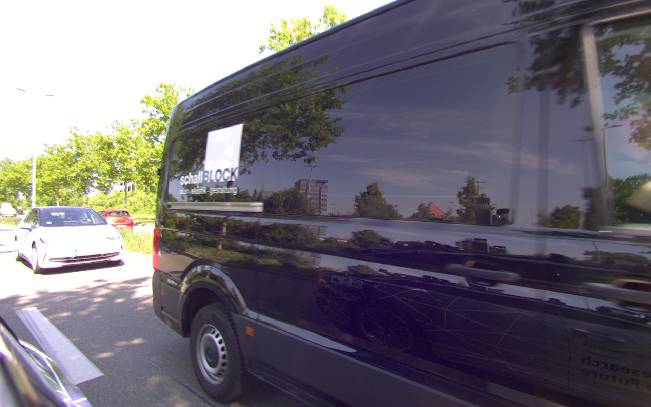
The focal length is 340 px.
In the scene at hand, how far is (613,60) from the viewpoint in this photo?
2288 mm

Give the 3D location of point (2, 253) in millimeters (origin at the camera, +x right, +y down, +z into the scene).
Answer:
(-10409, 1611, 11061)

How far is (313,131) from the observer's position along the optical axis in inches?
79.3

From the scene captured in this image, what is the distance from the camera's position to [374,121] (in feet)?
5.55

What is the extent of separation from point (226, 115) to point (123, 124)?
140 feet

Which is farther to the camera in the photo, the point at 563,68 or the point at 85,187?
the point at 85,187

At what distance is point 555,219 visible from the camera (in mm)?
1162

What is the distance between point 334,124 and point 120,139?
40.5 meters

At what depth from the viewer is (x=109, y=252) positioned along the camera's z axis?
27.3ft

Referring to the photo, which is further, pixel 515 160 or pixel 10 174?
pixel 10 174

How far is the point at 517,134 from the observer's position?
128cm

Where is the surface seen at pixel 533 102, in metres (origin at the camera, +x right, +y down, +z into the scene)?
(0.79, -0.36, 1.25)

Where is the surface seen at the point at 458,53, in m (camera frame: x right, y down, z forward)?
(0.62, -0.65, 1.51)

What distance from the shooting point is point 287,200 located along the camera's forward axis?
6.76 ft

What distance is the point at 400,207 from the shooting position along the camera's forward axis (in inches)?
60.8

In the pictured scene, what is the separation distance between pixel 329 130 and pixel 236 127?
0.97 metres

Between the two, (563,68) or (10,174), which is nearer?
(563,68)

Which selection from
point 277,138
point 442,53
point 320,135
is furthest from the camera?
point 277,138

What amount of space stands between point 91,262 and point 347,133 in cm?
901

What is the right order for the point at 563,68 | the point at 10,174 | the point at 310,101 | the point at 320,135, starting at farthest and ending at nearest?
the point at 10,174
the point at 310,101
the point at 320,135
the point at 563,68

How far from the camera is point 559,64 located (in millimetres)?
1214

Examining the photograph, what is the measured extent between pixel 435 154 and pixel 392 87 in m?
0.39

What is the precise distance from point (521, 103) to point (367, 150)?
2.28ft
